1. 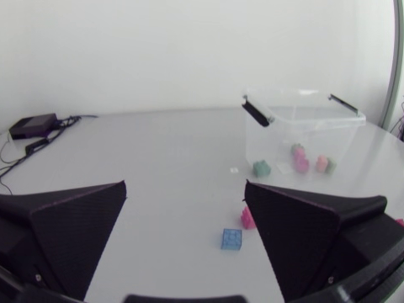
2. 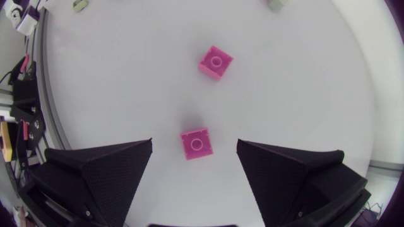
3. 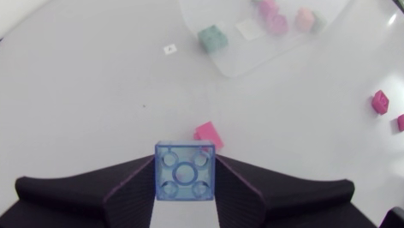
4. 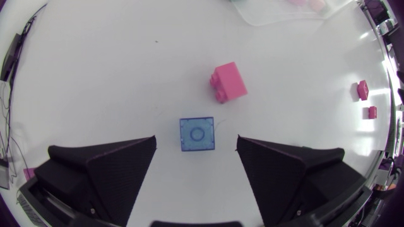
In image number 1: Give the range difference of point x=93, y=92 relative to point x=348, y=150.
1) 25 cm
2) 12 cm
2

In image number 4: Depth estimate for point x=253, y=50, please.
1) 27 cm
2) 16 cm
2

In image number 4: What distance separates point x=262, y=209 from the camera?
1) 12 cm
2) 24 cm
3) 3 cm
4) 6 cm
4

